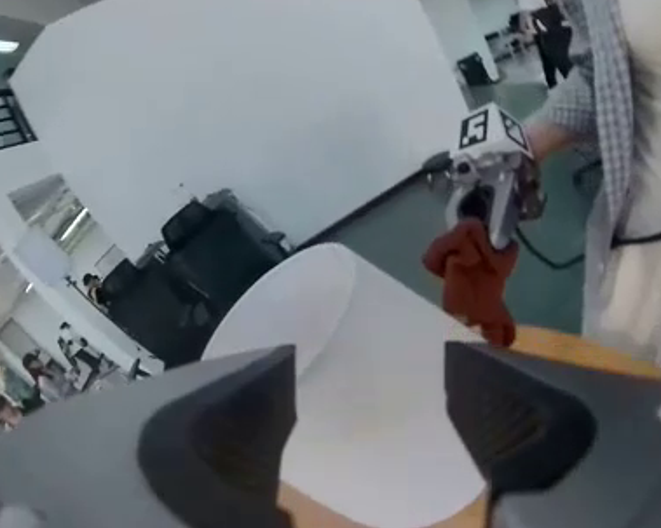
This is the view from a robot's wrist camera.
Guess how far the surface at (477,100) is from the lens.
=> 280.5 centimetres
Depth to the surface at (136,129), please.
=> 181.8 centimetres
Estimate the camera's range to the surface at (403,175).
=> 230.4 centimetres
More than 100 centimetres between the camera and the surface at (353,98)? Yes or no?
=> yes
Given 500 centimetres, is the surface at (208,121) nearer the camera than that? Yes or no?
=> yes
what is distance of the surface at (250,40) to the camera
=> 158.3 centimetres
